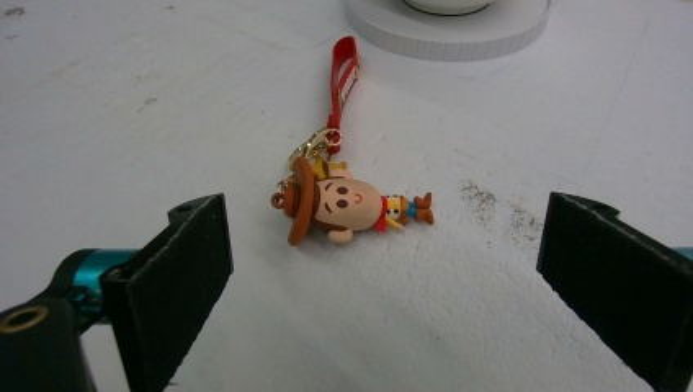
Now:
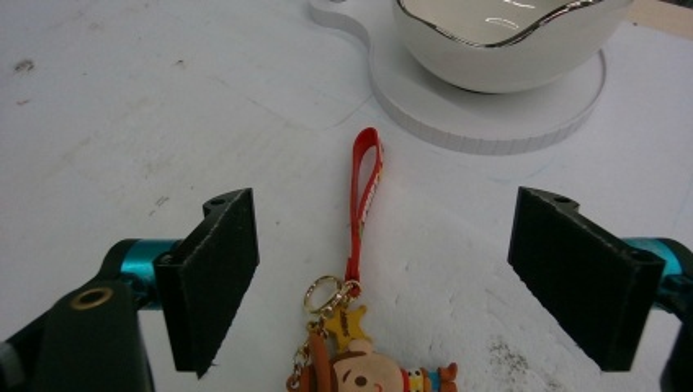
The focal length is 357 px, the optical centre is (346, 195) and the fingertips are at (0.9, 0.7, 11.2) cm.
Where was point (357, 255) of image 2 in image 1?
[338, 116]
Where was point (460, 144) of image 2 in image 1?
[428, 50]
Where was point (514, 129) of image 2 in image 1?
[475, 36]
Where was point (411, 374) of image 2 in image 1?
[389, 197]
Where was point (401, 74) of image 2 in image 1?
[375, 5]
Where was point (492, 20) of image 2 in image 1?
out of view
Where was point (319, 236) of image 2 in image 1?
[301, 119]
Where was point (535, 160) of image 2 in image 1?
[494, 64]
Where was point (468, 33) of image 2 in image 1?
out of view
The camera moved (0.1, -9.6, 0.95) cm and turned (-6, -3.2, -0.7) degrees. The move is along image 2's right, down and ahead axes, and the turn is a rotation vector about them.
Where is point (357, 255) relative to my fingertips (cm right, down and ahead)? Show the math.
In image 1: (338, 116)
Lens distortion: small
With the camera's turn undone = (338, 116) rotated by (6, 3.2, 0.7) degrees = (359, 76)
Disparity in y = 76 - 255 = -179 px
Pixels from centre = 76 - 195 = -119 px
Depth = (focal length * move down - pixels from centre * move ahead) / disparity = (357 * (-9.6) - (-119) * 0.95) / (-179) = (-3427.2 - (-113.05)) / (-179) = -3314.15 / (-179) = 18.5 cm
Right of the camera = (x - centre x) * depth / focal length = (357 - 346) * 18.5 / 357 = 0.6 cm
Down from the camera = (y - centre y) * depth / focal length = (255 - 195) * 18.5 / 357 = 3.1 cm
Offset = (right, down, depth) - fingertips = (0.6, 3.1, 18.5) - (0.9, 0.7, 11.2) = (-0.3, 2.4, 7.3) cm
Would closing now pinch that exact spot? no
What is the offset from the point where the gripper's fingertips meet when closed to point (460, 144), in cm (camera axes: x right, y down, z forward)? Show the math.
In image 1: (428, 50)
Lens distortion: small
With the camera's turn undone = (428, 50) rotated by (6, 3.2, 0.7) degrees = (456, 3)
Disparity in y = 3 - 144 = -141 px
Pixels from centre = 3 - 195 = -192 px
Depth = (focal length * move down - pixels from centre * move ahead) / disparity = (357 * (-9.6) - (-192) * 0.95) / (-141) = (-3427.2 - (-182.4)) / (-141) = -3244.8 / (-141) = 23.0 cm
Right of the camera = (x - centre x) * depth / focal length = (460 - 346) * 23.0 / 357 = 7.3 cm
Down from the camera = (y - centre y) * depth / focal length = (144 - 195) * 23.0 / 357 = -3.3 cm
Offset = (right, down, depth) - fingertips = (7.3, -3.3, 23.0) - (0.9, 0.7, 11.2) = (6.4, -4.0, 11.8) cm
Would closing now pinch that exact spot? no
